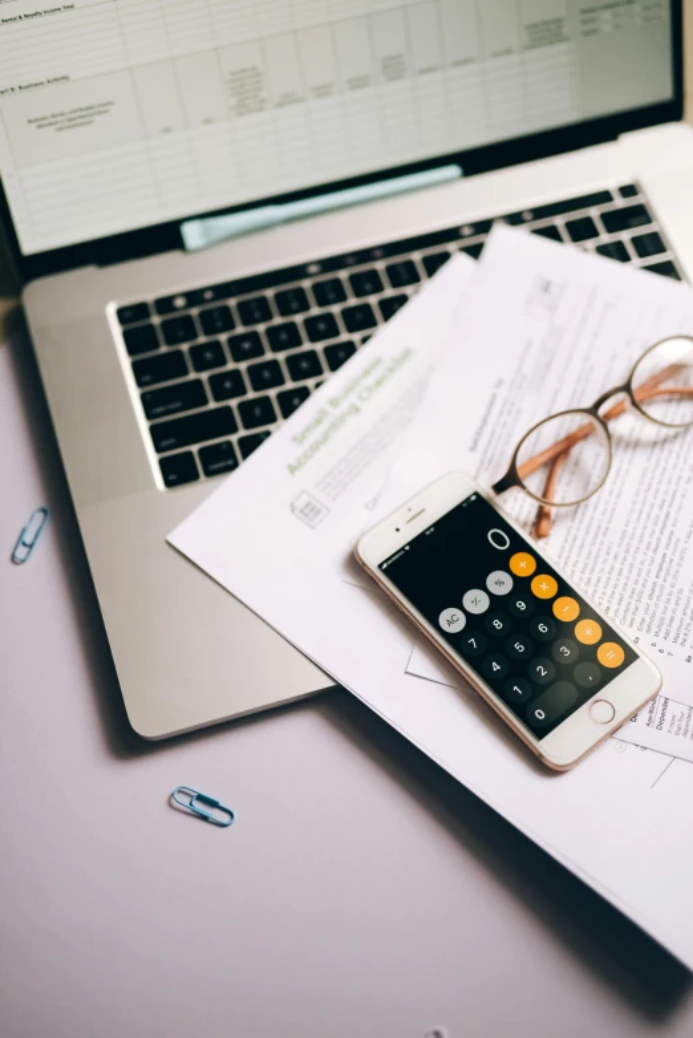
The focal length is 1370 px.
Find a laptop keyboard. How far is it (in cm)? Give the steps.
Pixel: (320, 324)
Edges: (141, 400), (643, 197)
Apparent span = sqrt((643 - 141)**2 + (400 - 197)**2) = 541 px
True span ~ 24.7 cm
Distance from the camera = focal length * true span / apparent span = 1370 * 24.7 / 541 = 62.5 cm
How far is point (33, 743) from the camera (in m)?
0.598
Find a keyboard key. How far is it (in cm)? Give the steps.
Pixel: (193, 429)
Edges: (152, 440), (235, 420)
Apparent span = sqrt((235 - 152)**2 + (440 - 420)**2) = 85 px
True span ~ 3.8 cm
Distance from the camera = focal length * true span / apparent span = 1370 * 3.8 / 85 = 61.2 cm
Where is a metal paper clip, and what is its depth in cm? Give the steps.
Pixel: (201, 810)
Edges: (174, 790), (232, 820)
Apparent span = sqrt((232 - 174)**2 + (820 - 790)**2) = 65 px
True span ~ 2.8 cm
Distance from the camera = focal length * true span / apparent span = 1370 * 2.8 / 65 = 59.0 cm
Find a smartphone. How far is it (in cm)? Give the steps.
Pixel: (507, 621)
Edges: (398, 510), (616, 728)
Apparent span = sqrt((616 - 398)**2 + (728 - 510)**2) = 308 px
True span ~ 13.1 cm
Distance from the camera = focal length * true span / apparent span = 1370 * 13.1 / 308 = 58.3 cm
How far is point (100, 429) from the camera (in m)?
0.613
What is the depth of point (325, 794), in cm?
58.9
